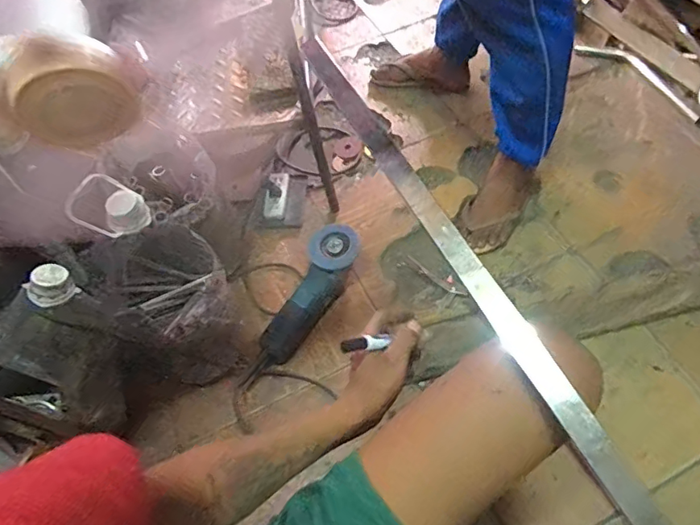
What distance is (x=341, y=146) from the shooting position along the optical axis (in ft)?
3.817

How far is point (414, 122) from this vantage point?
119.6 cm

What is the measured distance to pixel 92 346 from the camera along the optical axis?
0.713 meters

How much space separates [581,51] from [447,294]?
757 millimetres

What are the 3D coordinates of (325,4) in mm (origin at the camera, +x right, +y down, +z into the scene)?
(-74, -772, 1516)

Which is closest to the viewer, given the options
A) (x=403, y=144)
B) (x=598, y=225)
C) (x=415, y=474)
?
(x=415, y=474)

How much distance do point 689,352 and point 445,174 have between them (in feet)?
1.885

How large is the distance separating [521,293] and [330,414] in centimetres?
54.8

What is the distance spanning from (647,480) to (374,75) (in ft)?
3.415

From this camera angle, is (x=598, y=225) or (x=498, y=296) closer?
(x=498, y=296)

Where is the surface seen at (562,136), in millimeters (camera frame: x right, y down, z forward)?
(492, -292, 1152)

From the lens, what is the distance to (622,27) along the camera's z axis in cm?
120.9

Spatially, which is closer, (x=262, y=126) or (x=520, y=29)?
(x=520, y=29)

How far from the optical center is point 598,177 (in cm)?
110.5

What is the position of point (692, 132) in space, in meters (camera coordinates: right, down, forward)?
(0.773, -0.294, 1.113)

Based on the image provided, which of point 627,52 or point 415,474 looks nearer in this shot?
point 415,474

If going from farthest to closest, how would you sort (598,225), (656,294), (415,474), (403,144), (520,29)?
(403,144)
(598,225)
(656,294)
(520,29)
(415,474)

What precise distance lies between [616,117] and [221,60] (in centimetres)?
88.7

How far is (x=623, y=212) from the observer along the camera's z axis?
1.041 metres

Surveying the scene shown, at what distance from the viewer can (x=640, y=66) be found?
118.2 centimetres

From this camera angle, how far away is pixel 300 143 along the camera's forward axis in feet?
3.903

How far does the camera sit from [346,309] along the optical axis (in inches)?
37.29

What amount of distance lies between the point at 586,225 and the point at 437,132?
39.6cm
